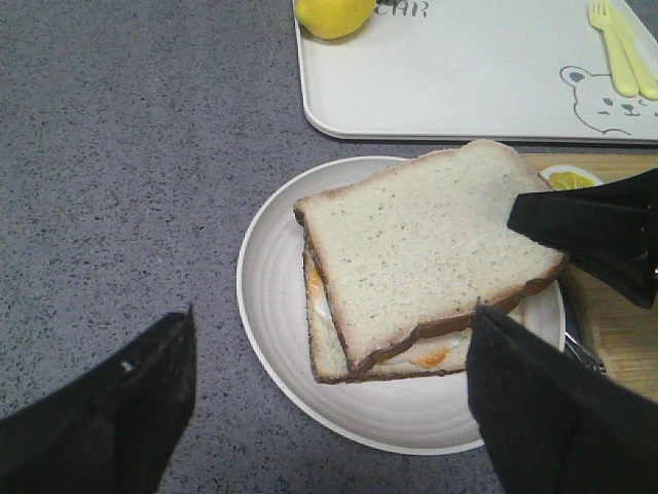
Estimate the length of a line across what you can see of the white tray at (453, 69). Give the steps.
Actual size: about 30.8 cm
Edges: (301, 67), (608, 71)
Size in pixels = sqrt((608 - 301)^2 + (71 - 67)^2) = 307 px
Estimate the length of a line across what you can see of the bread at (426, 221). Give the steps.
Actual size: about 10.8 cm
Edges: (405, 161), (464, 327)
Size in pixels = sqrt((464 - 405)^2 + (327 - 161)^2) = 176 px
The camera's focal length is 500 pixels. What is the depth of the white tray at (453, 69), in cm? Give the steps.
Depth = focal length * actual size / size in pixels = 500 * 30.8 / 307 = 50.2 cm
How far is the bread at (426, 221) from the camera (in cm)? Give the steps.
Depth = focal length * actual size / size in pixels = 500 * 10.8 / 176 = 30.7 cm
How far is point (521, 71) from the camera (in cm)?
49.1
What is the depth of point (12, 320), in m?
0.290
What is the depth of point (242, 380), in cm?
28.6
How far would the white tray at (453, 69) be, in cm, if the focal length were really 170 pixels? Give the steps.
Depth = focal length * actual size / size in pixels = 170 * 30.8 / 307 = 17.1 cm
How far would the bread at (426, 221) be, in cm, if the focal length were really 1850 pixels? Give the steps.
Depth = focal length * actual size / size in pixels = 1850 * 10.8 / 176 = 113.5 cm
